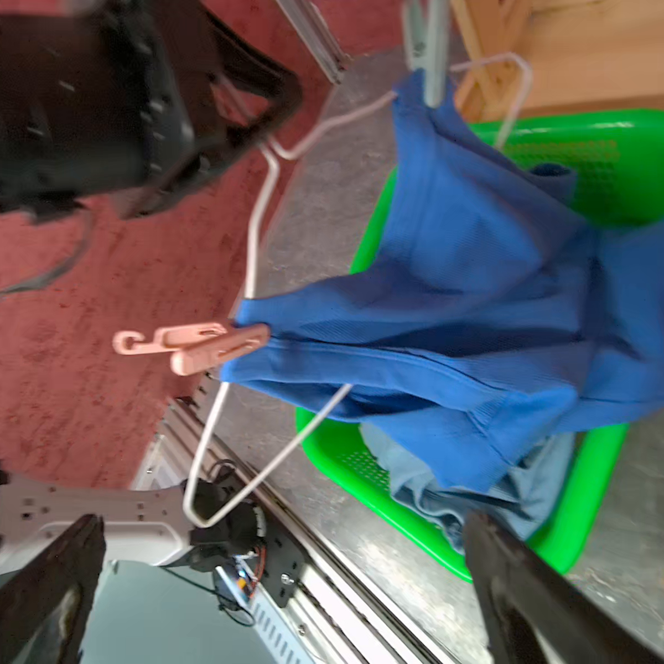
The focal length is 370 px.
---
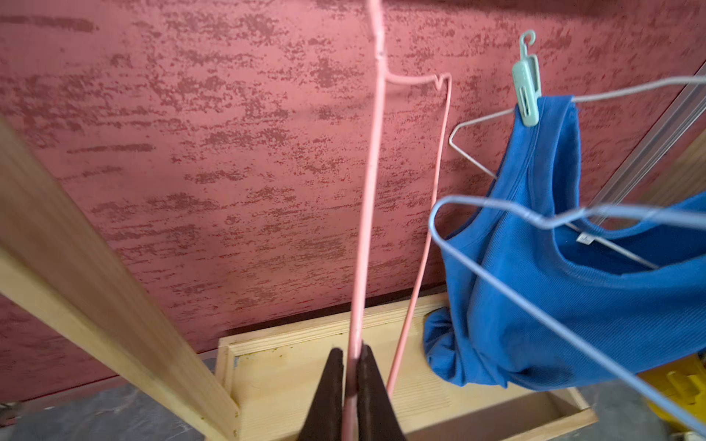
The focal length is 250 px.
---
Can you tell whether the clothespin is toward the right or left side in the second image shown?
Right
